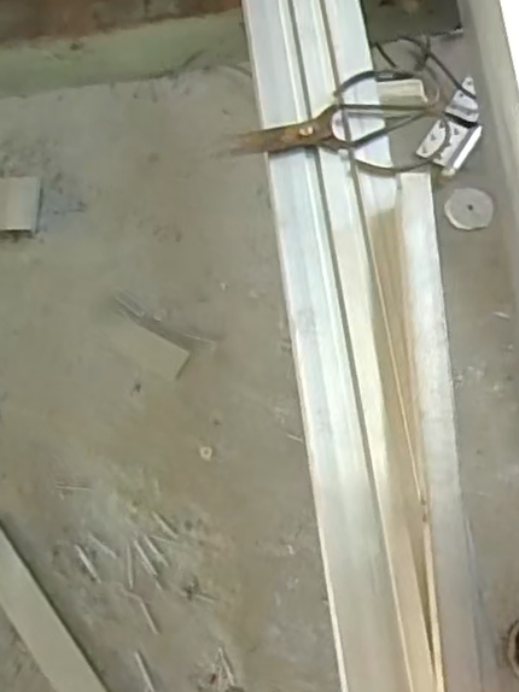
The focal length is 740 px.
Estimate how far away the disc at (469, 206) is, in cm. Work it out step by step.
Edges: (443, 209), (494, 209)
Physical size ≈ 7.7 cm
Apparent size = 494 − 443 = 51 px
Depth = focal length × physical size / apparent size = 740 × 7.7 / 51 = 111.7 cm
